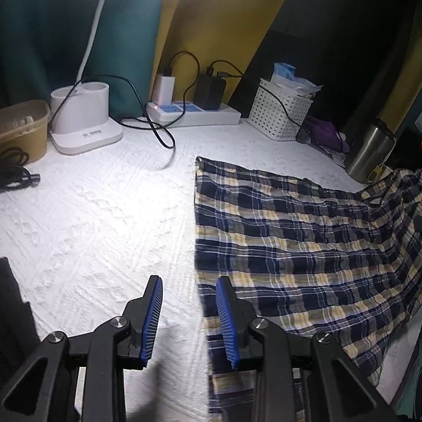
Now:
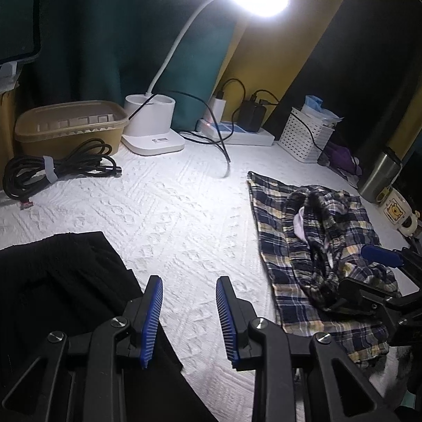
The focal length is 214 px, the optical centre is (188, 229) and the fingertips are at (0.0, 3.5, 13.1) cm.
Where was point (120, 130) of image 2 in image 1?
[41, 131]
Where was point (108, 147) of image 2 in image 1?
[25, 154]
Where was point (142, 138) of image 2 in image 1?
[71, 135]
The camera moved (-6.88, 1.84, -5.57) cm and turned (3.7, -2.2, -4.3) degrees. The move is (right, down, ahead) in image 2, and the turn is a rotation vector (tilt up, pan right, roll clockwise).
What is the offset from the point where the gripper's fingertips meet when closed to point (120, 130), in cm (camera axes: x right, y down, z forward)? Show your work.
Same point in image 1: (41, 131)
Lens distortion: too large to triangulate
Depth ≈ 26.4 cm
Right of the camera ≈ -9.5 cm
Down from the camera ≈ -13.9 cm
Offset = (right, down, depth) − fingertips = (-9.5, -13.9, 26.4) − (0.0, 3.5, 13.1) = (-9.5, -17.4, 13.3) cm
Between the fingers? no
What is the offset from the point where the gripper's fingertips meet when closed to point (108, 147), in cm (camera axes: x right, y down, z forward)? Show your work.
Same point in image 1: (25, 154)
Lens distortion: too large to triangulate
Depth ≈ 25.1 cm
Right of the camera ≈ -10.6 cm
Down from the camera ≈ -10.8 cm
Offset = (right, down, depth) − fingertips = (-10.6, -10.8, 25.1) − (0.0, 3.5, 13.1) = (-10.6, -14.3, 12.0) cm
Between the fingers? no
